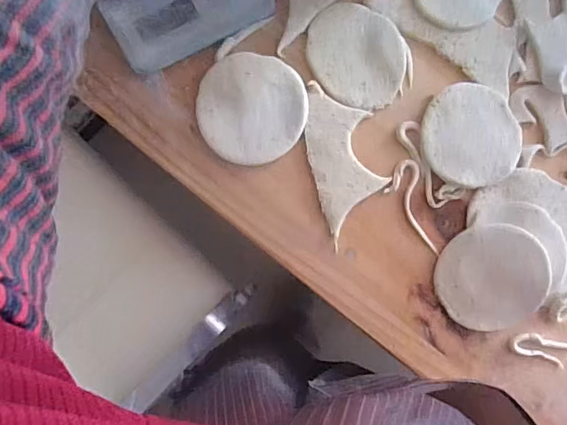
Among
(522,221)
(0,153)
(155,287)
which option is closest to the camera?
(0,153)

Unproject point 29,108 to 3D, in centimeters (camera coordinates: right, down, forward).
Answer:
(-14.6, -6.0, 28.8)

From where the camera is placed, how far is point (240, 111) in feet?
1.608

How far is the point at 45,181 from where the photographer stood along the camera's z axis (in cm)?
30.5

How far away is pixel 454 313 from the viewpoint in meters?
0.479

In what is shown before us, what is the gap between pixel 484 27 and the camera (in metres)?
0.484

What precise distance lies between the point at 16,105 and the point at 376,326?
36.8cm

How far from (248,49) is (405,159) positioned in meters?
0.201

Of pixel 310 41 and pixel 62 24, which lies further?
pixel 310 41

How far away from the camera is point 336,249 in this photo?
0.491 meters

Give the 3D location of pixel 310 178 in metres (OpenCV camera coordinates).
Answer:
(0.028, -0.036, 0.492)

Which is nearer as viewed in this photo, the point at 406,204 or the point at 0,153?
the point at 0,153

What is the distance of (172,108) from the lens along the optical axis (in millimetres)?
503

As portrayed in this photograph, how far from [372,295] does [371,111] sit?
0.191 metres

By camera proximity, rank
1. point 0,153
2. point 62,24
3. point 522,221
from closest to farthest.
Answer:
1. point 0,153
2. point 62,24
3. point 522,221

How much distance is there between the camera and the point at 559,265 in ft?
1.497

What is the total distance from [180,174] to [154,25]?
0.151 meters

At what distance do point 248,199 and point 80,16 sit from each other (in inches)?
8.76

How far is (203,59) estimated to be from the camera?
0.499 metres

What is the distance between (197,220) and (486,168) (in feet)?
1.201

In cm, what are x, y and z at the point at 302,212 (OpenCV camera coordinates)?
(2.1, 0.0, 49.3)

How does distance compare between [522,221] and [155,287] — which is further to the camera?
[155,287]

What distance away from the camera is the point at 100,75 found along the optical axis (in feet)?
1.637
